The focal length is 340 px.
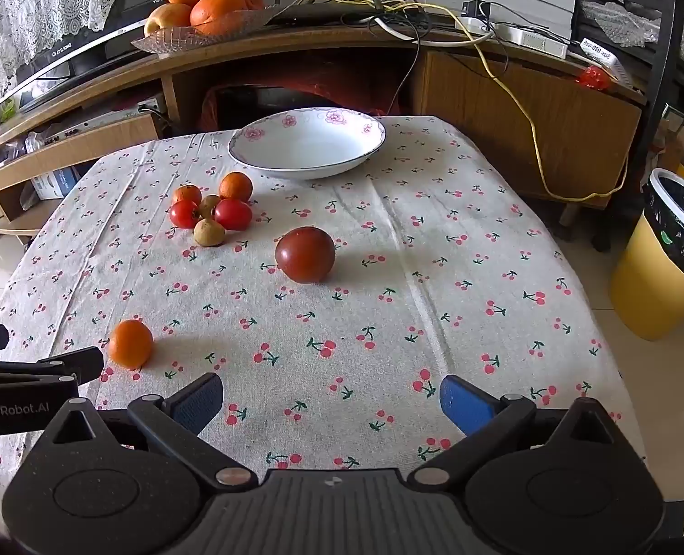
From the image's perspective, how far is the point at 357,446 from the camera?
6.48 inches

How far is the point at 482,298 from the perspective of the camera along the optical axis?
229 mm

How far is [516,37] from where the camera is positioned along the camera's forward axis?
452 millimetres

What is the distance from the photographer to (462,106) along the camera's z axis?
46.5cm

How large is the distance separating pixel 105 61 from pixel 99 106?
0.947 ft

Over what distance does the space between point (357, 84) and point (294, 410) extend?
567 mm

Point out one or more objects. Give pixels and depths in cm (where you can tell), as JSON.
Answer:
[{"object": "yellow bin", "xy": [656, 265]}, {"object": "large dark red tomato", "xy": [305, 255], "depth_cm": 22.9}, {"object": "wooden TV stand", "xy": [577, 134], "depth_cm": 45.2}, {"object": "white bowl", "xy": [307, 142], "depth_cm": 41.0}]

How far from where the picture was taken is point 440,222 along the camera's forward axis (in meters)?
0.30

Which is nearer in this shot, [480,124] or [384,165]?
[384,165]

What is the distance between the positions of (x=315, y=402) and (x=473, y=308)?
0.411 ft

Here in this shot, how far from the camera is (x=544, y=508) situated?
0.129 feet

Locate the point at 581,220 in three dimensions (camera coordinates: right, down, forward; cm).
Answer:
(62.2, -15.5, 70.9)

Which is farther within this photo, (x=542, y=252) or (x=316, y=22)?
(x=316, y=22)

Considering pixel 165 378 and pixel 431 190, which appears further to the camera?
pixel 431 190

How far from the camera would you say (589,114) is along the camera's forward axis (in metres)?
0.42

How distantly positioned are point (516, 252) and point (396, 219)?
11.1 centimetres

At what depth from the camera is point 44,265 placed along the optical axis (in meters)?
0.27

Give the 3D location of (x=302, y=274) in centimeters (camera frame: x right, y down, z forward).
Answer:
(-2.7, -0.2, 23.4)
